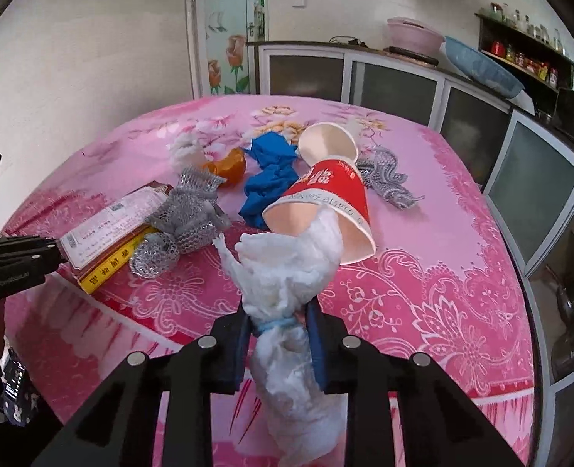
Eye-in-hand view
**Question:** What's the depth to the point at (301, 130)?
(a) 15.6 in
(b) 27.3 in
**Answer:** a

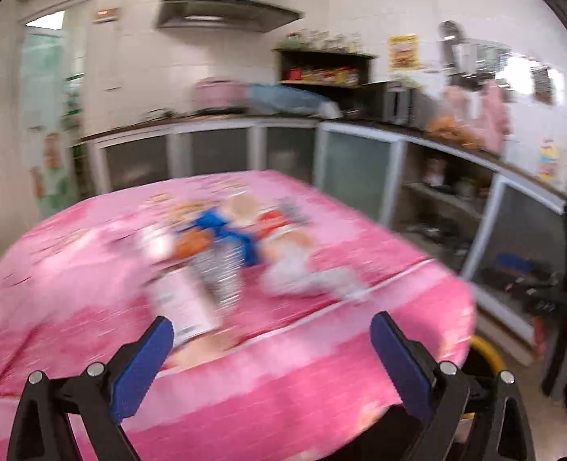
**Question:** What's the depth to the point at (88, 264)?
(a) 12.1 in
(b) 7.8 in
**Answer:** a

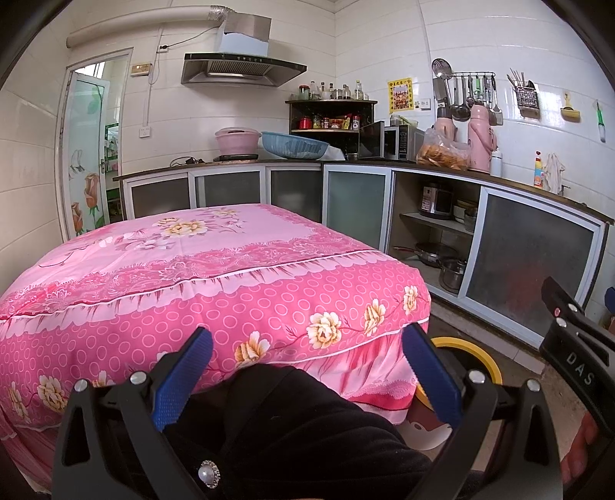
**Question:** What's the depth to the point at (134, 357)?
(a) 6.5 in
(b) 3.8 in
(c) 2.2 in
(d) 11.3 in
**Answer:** a

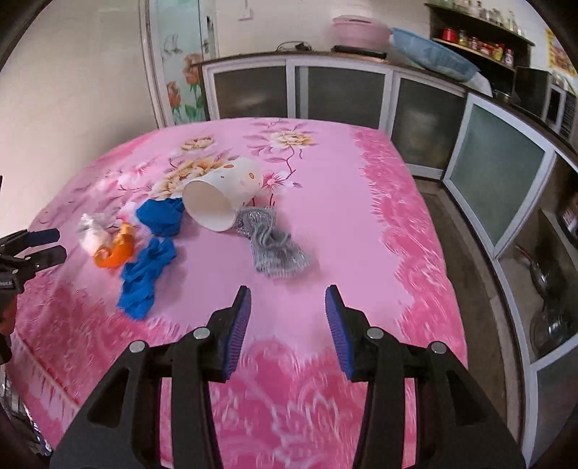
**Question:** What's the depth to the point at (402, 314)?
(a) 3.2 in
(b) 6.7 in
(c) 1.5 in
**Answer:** b

